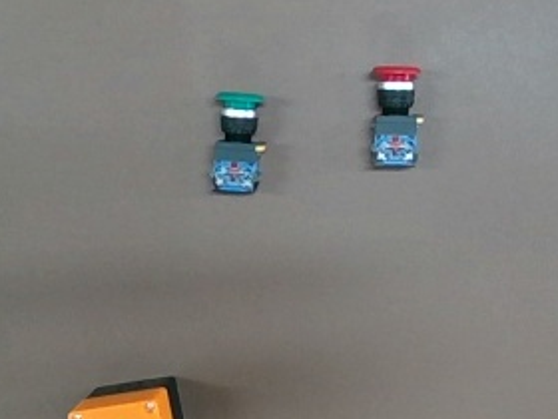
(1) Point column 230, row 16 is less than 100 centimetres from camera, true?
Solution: yes
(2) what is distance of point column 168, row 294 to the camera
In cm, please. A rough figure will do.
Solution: 66 centimetres or so.
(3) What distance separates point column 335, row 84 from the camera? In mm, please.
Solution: I'd say 627 millimetres.
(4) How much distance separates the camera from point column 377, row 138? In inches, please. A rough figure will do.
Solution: Around 24 inches.
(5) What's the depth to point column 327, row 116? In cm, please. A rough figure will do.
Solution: Somewhere near 63 centimetres.
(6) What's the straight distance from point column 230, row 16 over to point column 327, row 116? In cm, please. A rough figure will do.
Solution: The distance is about 11 centimetres.
